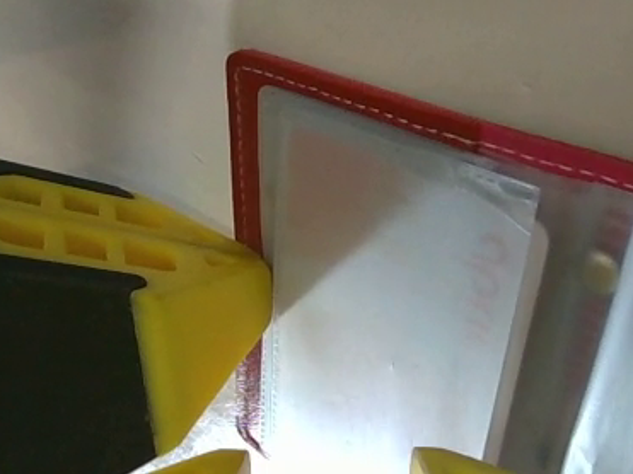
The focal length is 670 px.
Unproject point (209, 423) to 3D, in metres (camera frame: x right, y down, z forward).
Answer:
(-0.032, 0.056, 0.201)

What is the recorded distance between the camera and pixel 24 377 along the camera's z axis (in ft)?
0.356

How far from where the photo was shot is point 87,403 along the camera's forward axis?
0.114m

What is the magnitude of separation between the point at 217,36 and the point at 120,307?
0.060m

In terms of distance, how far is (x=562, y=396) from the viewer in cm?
10.2

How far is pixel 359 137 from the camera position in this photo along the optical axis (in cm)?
11.8

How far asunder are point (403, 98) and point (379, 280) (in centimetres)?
3.5

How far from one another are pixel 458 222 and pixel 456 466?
1.59 inches

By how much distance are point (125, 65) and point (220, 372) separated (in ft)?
0.265

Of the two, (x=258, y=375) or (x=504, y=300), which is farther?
(x=258, y=375)

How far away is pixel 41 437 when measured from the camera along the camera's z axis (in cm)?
11.4

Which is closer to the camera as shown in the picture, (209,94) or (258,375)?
(209,94)

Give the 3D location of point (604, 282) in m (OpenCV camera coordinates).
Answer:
(0.040, 0.006, 0.092)

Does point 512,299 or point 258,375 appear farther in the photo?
point 258,375

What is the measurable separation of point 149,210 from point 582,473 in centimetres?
9.9

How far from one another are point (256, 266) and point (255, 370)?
0.041 m

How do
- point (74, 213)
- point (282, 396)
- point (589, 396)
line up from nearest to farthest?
1. point (589, 396)
2. point (74, 213)
3. point (282, 396)

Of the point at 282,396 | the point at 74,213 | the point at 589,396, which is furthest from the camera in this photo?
the point at 282,396

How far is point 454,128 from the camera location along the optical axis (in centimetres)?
10.4

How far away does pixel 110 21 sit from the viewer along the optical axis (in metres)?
0.162

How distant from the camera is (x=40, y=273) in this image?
0.105 m

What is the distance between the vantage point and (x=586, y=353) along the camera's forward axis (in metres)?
0.097

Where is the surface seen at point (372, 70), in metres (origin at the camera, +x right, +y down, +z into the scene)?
(0.009, -0.028, 0.112)
